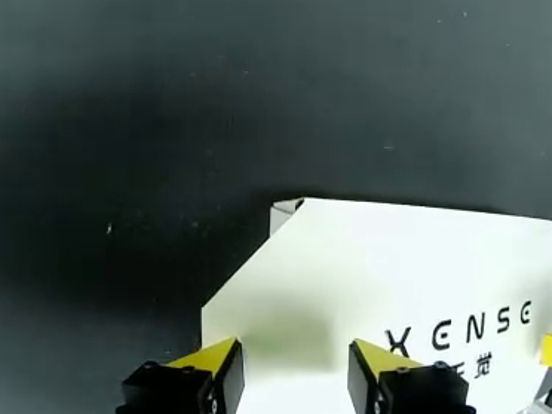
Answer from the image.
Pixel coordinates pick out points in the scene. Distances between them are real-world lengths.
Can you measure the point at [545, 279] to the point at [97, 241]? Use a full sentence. Going straight from the point at [545, 279] to the point at [97, 241] covers 11.3 in.
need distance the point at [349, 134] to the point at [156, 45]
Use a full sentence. Taking depth into account, the point at [349, 134] and the point at [156, 45] are 4.5 in apart.
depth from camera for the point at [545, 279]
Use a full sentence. The z-distance from the camera to the point at [545, 279] is 6.3 in.
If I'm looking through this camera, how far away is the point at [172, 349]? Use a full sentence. Along the camera's viewing axis, the point at [172, 349] is 6.0 in out.
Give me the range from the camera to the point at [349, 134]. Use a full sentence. The z-distance from the camera to the point at [349, 134] is 6.4 in.
